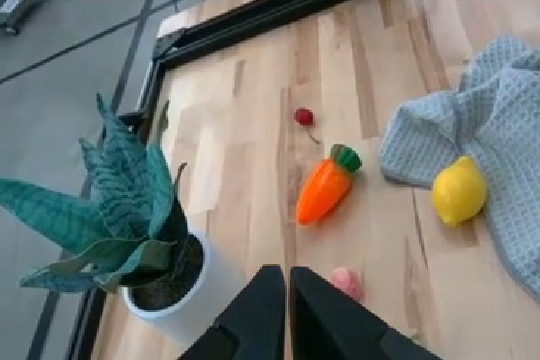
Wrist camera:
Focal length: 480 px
the lemon at 459,185 or the black frame rail at 295,2 farther away - The black frame rail.
the lemon at 459,185 measured width - 0.05m.
